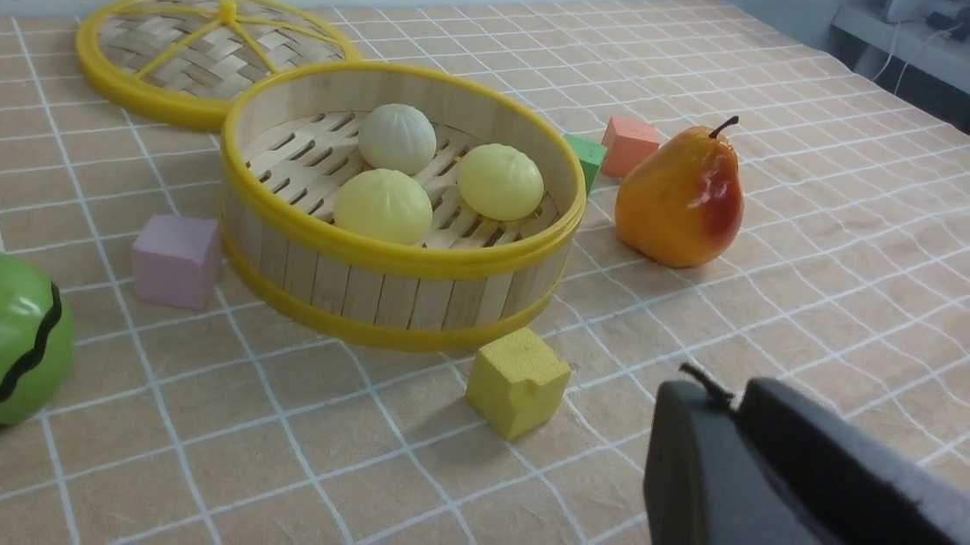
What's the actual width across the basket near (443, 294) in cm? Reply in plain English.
About 19.0 centimetres, judging by the image.

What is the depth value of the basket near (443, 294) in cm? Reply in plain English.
Roughly 40.5 centimetres.

